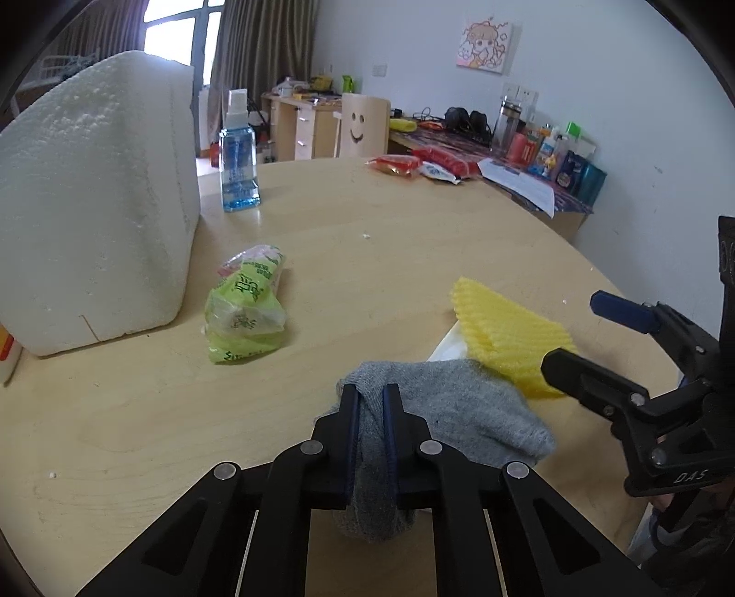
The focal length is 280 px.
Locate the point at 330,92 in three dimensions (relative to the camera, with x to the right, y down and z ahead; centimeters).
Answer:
(-35.9, -205.6, 192.3)

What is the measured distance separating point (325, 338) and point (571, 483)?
178mm

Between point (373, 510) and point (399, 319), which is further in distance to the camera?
point (399, 319)

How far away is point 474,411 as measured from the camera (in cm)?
12.0

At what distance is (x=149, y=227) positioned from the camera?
0.10 meters

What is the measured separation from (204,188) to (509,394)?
389 mm

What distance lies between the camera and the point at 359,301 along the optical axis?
0.19m

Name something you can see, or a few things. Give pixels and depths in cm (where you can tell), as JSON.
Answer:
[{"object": "grey sock", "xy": [460, 404], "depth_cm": 12.1}, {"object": "blue spray bottle", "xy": [239, 156], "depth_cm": 22.0}, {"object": "big white foam block", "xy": [92, 207]}, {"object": "green tissue pack", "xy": [246, 306], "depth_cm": 13.0}]

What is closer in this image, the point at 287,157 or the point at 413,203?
the point at 413,203

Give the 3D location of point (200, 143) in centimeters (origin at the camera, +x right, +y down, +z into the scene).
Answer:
(-201.7, -210.3, 243.4)

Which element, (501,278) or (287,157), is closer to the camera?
(501,278)

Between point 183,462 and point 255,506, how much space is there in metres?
0.07

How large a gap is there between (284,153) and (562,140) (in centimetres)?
208.2

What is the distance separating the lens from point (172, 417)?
0.11m

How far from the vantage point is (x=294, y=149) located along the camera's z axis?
2.00 metres

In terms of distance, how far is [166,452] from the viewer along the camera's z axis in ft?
0.33

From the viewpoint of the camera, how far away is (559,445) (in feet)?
0.44

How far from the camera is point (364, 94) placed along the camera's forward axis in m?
1.62
